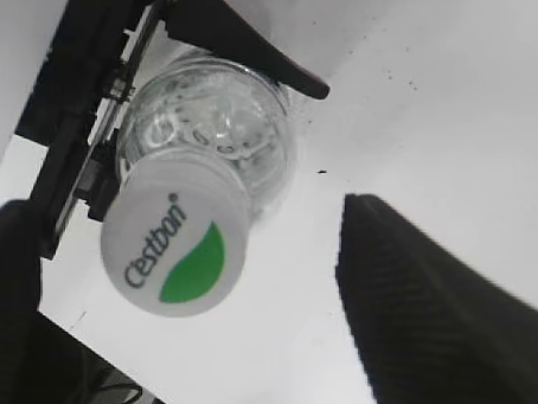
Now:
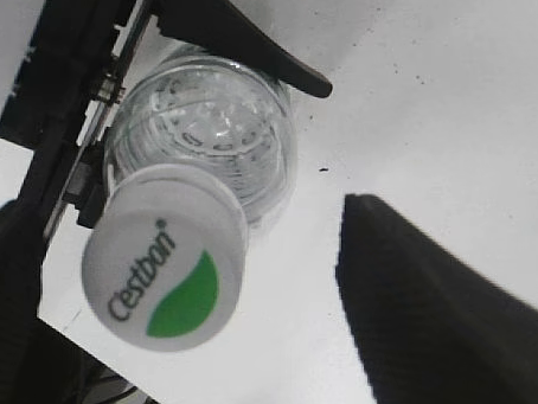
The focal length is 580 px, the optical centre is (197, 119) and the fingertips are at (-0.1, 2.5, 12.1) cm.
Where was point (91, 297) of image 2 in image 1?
[109, 268]
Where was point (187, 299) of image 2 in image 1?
[197, 266]
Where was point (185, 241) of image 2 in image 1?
[195, 212]
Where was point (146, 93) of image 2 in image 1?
[155, 91]
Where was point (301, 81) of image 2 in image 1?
[300, 82]
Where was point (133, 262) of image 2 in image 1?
[147, 233]
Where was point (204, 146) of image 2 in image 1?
[210, 145]
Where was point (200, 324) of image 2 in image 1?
[208, 290]
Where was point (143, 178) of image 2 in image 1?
[156, 158]
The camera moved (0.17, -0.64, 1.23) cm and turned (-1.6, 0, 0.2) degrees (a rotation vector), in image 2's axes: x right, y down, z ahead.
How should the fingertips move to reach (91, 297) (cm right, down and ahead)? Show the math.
In image 1: (109, 268)
Lens distortion: small
With the camera's turn undone = (109, 268) rotated by (1.6, 0, -0.2) degrees = (110, 251)
Parallax in y = 251 − 297 = -46 px
Pixels from centre = 251 − 119 = 132 px
Depth = (focal length × move down − pixels from centre × move ahead) ÷ parallax = (580 × (-0.64) − 132 × 1.23) ÷ (-46) = (-371.2 − 162.36) ÷ (-46) = -533.56 ÷ (-46) = 11.6 cm
Right of the camera = (x − centre x) × depth ÷ focal length = (91 − 197) × 11.6 ÷ 580 = -2.1 cm
Down from the camera = (y − centre y) × depth ÷ focal length = (297 − 119) × 11.6 ÷ 580 = 3.6 cm
From the fingertips = (right, down, depth) − fingertips = (-2.1, 3.6, 11.6) − (-0.1, 2.5, 12.1) = (-2.0, 1.1, -0.5) cm
Between the fingers? yes
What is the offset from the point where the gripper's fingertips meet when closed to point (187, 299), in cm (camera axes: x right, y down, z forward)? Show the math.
In image 1: (197, 266)
Lens distortion: small
With the camera's turn undone = (197, 266) rotated by (1.6, 0, -0.2) degrees = (197, 249)
Parallax in y = 249 − 299 = -50 px
Pixels from centre = 249 − 119 = 130 px
Depth = (focal length × move down − pixels from centre × move ahead) ÷ parallax = (580 × (-0.64) − 130 × 1.23) ÷ (-50) = (-371.2 − 159.9) ÷ (-50) = -531.1 ÷ (-50) = 10.6 cm
Right of the camera = (x − centre x) × depth ÷ focal length = (187 − 197) × 10.6 ÷ 580 = -0.2 cm
Down from the camera = (y − centre y) × depth ÷ focal length = (299 − 119) × 10.6 ÷ 580 = 3.3 cm
From the fingertips = (right, down, depth) − fingertips = (-0.2, 3.3, 10.6) − (-0.1, 2.5, 12.1) = (-0.1, 0.8, -1.5) cm
Between the fingers? yes
